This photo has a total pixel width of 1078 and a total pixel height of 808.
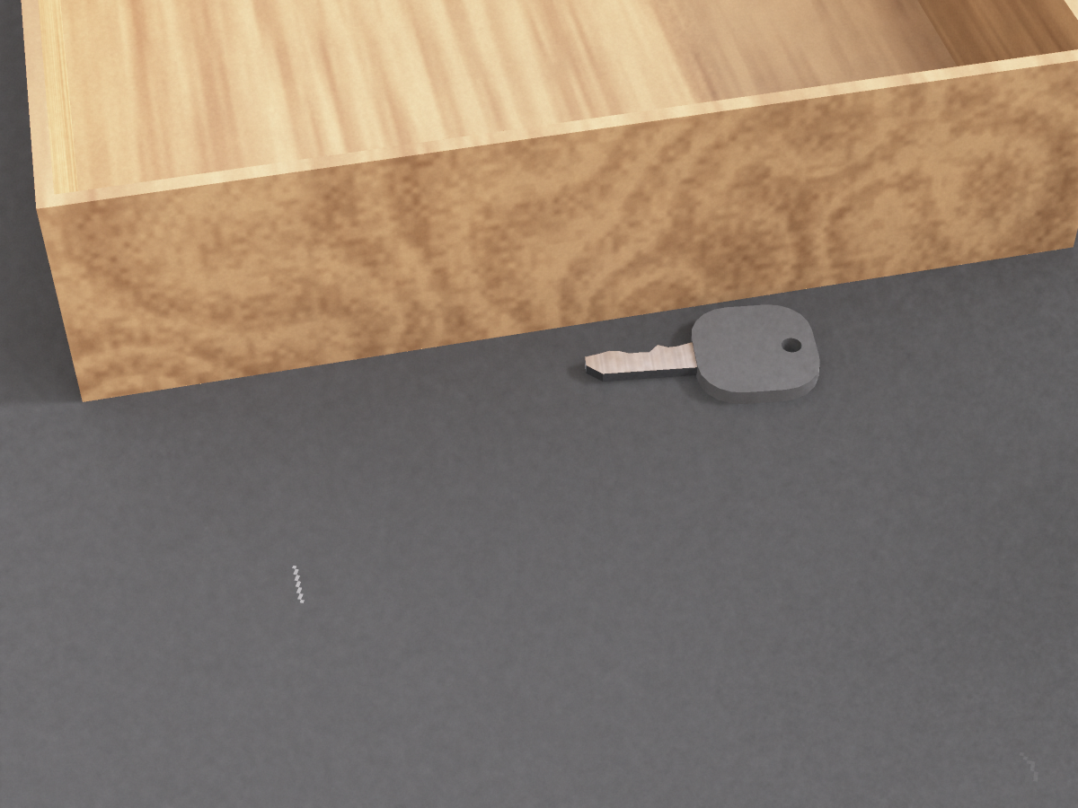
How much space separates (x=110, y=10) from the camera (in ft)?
1.59

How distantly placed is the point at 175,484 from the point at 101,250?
46 mm

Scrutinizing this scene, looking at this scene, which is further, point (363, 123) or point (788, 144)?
point (363, 123)

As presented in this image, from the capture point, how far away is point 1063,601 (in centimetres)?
36.1

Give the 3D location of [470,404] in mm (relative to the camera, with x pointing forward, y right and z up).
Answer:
(396, -13, 0)

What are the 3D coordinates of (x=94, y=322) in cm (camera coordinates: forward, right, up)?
(38.4, -8.3, 1.5)

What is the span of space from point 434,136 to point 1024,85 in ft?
0.42

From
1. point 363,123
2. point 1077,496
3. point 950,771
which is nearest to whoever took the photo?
point 950,771

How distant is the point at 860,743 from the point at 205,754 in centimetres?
10.9

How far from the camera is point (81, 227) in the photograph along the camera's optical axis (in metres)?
0.37

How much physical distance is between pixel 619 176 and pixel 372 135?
0.275ft

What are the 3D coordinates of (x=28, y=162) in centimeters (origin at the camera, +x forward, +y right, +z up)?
(44.9, -11.2, 5.3)

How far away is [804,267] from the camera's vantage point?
0.41 metres

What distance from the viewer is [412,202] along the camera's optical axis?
0.38 meters

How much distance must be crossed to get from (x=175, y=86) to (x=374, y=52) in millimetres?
46

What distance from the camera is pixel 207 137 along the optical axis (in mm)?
450

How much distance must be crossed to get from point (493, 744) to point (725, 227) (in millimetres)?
118

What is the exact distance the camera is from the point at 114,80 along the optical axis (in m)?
0.46

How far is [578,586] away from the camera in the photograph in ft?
1.20

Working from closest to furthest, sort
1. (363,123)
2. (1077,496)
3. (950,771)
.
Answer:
(950,771), (1077,496), (363,123)

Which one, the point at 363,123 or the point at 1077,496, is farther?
the point at 363,123

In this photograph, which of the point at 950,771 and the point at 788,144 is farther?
the point at 788,144

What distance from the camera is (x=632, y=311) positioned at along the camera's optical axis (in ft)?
1.35
